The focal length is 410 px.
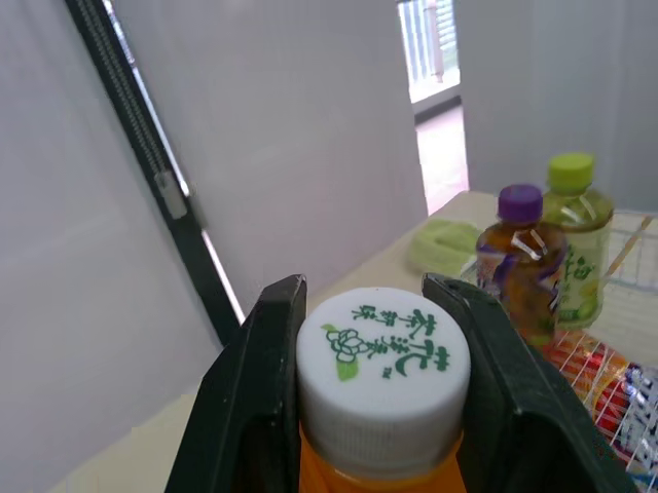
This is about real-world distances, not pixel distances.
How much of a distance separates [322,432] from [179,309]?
73.7cm

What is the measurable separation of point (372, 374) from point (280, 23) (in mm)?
825

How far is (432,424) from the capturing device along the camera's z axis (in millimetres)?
63

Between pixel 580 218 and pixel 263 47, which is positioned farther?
pixel 263 47

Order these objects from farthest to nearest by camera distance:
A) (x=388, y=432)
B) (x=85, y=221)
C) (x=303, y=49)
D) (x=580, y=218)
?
(x=303, y=49) → (x=85, y=221) → (x=580, y=218) → (x=388, y=432)

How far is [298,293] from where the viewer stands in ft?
0.287

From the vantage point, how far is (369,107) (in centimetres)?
96.5

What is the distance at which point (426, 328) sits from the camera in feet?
0.247

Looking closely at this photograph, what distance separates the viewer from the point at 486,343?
0.225 ft

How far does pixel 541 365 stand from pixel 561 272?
0.263 m

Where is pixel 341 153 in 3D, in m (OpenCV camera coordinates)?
(0.027, -0.216, 0.938)

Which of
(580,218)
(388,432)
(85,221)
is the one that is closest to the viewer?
(388,432)

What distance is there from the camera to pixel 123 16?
1.903 ft

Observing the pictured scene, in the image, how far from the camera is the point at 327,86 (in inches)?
34.07

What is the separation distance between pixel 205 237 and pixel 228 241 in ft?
0.174

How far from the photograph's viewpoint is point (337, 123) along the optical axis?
909 mm

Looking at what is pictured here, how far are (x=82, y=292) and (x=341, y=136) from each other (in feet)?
1.980

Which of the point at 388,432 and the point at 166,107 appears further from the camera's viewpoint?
the point at 166,107

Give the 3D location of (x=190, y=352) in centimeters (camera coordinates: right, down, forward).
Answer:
(-26.9, 20.4, 78.0)

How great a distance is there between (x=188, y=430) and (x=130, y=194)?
0.673m

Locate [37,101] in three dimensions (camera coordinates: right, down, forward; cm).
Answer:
(-39.7, -19.8, 54.3)

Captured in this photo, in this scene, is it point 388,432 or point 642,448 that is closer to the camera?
point 388,432

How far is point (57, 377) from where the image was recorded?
63.3 cm
